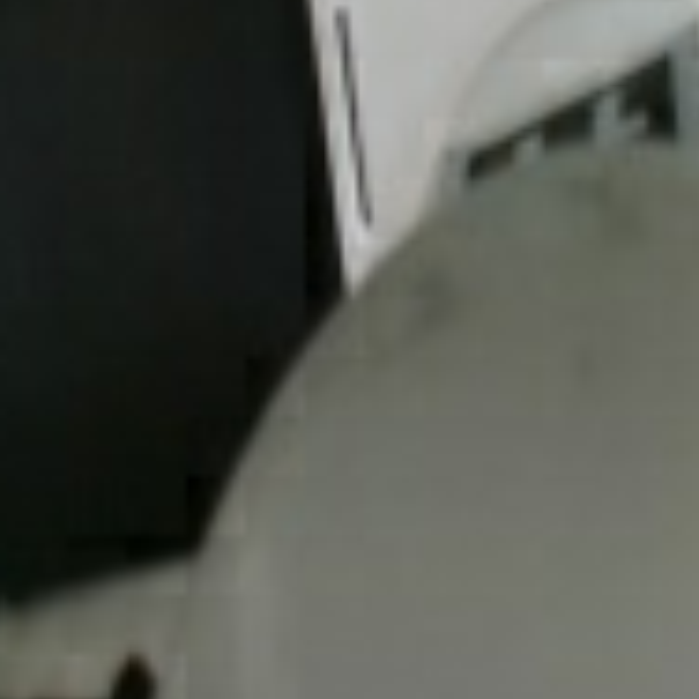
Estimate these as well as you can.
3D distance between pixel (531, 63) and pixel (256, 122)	8.3 centimetres.
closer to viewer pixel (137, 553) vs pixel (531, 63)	Pixel (531, 63).
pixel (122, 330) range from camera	20.8 centimetres.
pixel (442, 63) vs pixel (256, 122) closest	Pixel (442, 63).
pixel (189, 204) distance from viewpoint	20.2 centimetres.
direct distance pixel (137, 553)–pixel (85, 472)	1.2 centimetres.
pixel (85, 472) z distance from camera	21.5 centimetres.
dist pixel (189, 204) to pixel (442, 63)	8.5 centimetres.
